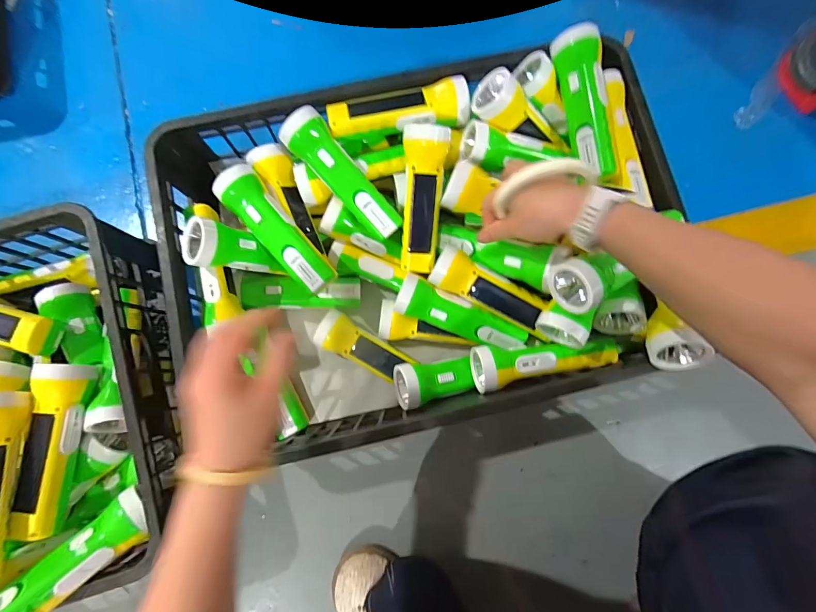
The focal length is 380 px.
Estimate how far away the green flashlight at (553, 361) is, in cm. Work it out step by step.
Endpoints: (470, 368), (619, 360)
True span ≈ 17.7 cm
Span in pixels = √((619 - 470)² + (368 - 360)²) = 149 px
Distance from the camera = focal length · true span / span in pixels = 380 · 17.7 / 149 = 45.1 cm
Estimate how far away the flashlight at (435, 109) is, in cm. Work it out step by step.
Endpoints: (328, 126), (470, 98)
True span ≈ 17.7 cm
Span in pixels = √((470 - 328)² + (126 - 98)²) = 145 px
Distance from the camera = focal length · true span / span in pixels = 380 · 17.7 / 145 = 46.4 cm
